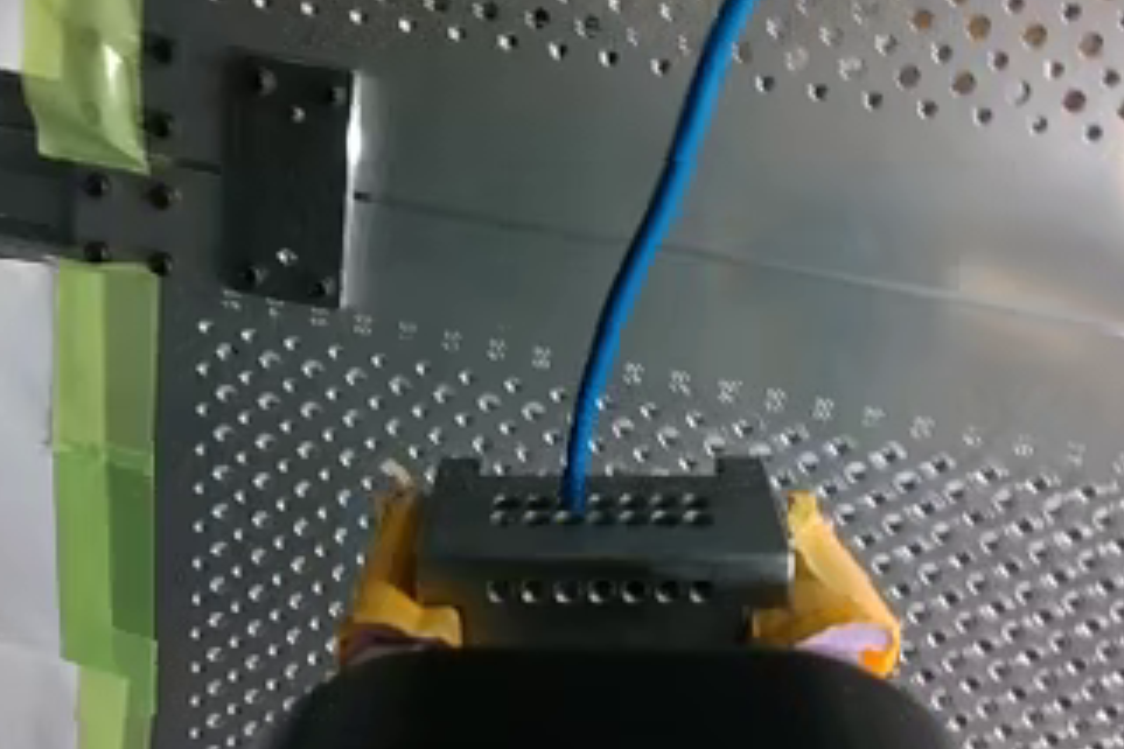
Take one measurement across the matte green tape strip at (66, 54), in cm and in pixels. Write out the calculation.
Actual size ≈ 4.7 cm
Edge pixels: (26, 55), (138, 53)
Size in the image = √((138 − 26)² + (55 − 53)²) = 112 px
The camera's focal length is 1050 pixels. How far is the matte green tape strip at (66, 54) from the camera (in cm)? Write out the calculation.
Distance = focal length × actual size ÷ size in the image = 1050 × 4.7 ÷ 112 = 44.1 cm
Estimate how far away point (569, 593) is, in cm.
11.6
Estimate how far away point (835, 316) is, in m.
0.424
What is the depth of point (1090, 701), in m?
0.462
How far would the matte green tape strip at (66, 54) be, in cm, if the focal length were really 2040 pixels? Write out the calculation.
Distance = focal length × actual size ÷ size in the image = 2040 × 4.7 ÷ 112 = 85.6 cm
